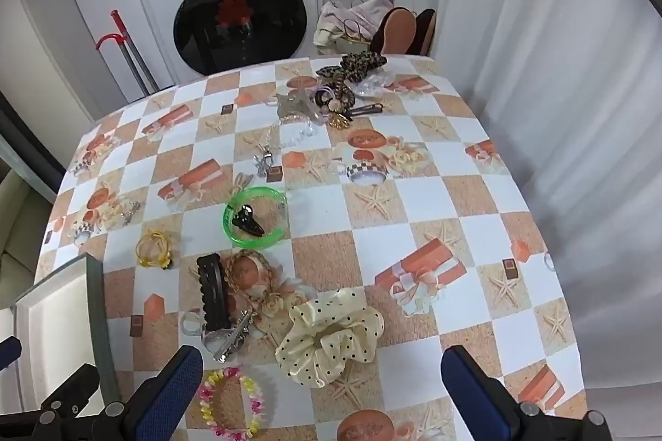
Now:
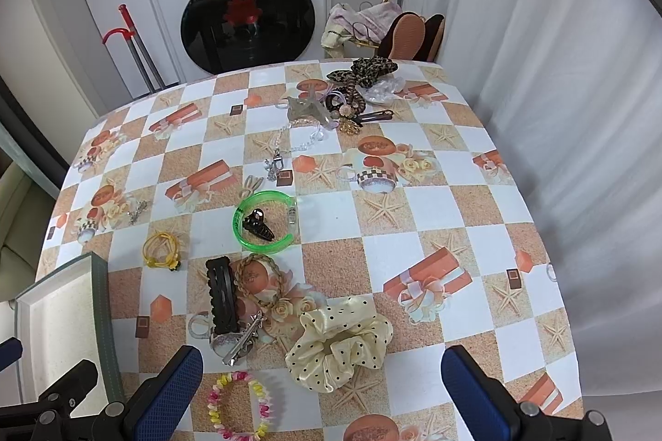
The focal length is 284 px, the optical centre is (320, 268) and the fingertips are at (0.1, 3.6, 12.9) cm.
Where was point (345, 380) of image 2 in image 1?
[337, 374]
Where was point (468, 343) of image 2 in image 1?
[464, 336]
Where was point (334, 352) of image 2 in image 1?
[324, 345]
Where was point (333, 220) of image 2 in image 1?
[322, 214]
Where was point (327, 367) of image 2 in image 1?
[317, 362]
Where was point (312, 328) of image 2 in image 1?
[301, 321]
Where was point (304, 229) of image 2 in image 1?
[294, 224]
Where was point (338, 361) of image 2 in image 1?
[328, 355]
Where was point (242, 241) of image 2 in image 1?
[233, 238]
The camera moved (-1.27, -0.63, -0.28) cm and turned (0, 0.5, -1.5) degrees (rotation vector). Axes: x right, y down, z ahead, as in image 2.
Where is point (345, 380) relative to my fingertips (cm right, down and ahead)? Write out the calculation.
Match in image 1: (337, 374)
Lens distortion: too large to triangulate
Depth ≈ 23.5 cm
Right of the camera ≈ 2.2 cm
Down from the camera ≈ 9.8 cm
Offset = (right, down, depth) - fingertips = (2.2, 9.8, 23.5) - (0.1, 3.6, 12.9) = (2.1, 6.2, 10.6) cm
Between the fingers? no
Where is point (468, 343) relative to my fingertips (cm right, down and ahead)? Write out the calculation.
Match in image 1: (464, 336)
Lens distortion: too large to triangulate
Depth ≈ 26.3 cm
Right of the camera ≈ 15.6 cm
Down from the camera ≈ 8.0 cm
Offset = (right, down, depth) - fingertips = (15.6, 8.0, 26.3) - (0.1, 3.6, 12.9) = (15.5, 4.4, 13.4) cm
Between the fingers? no
